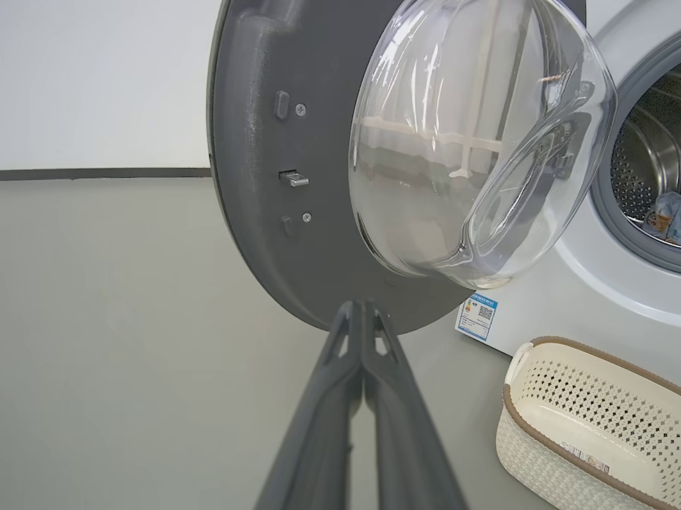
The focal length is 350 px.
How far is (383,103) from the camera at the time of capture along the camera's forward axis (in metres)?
0.234

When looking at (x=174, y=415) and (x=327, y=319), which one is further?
(x=174, y=415)

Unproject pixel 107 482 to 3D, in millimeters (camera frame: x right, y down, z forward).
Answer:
(-325, 319, 504)

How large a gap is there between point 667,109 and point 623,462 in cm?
64.9

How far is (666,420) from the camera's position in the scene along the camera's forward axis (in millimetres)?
469

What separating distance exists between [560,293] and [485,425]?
10.01 inches

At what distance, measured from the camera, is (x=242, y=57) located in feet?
0.631

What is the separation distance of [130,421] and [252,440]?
0.675ft

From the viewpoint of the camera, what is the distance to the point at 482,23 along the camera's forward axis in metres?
0.225

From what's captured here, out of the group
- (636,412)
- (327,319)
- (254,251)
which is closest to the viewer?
(254,251)

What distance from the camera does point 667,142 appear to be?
618 millimetres

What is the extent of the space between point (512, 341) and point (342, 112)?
593 mm

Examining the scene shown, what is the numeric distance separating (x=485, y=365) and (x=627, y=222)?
0.365m

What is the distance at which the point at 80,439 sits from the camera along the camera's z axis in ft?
1.837

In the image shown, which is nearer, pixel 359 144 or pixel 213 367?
pixel 359 144

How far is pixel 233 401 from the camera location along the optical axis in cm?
61.7

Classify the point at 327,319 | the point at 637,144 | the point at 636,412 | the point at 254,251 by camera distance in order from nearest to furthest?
the point at 254,251, the point at 327,319, the point at 636,412, the point at 637,144

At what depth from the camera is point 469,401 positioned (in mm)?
602

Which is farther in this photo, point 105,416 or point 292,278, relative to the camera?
point 105,416

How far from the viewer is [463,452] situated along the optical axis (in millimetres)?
527

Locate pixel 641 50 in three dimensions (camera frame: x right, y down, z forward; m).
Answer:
(0.366, -0.251, 0.371)

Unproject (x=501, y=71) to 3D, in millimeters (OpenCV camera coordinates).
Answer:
(117, -133, 236)

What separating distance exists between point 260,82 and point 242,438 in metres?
0.541
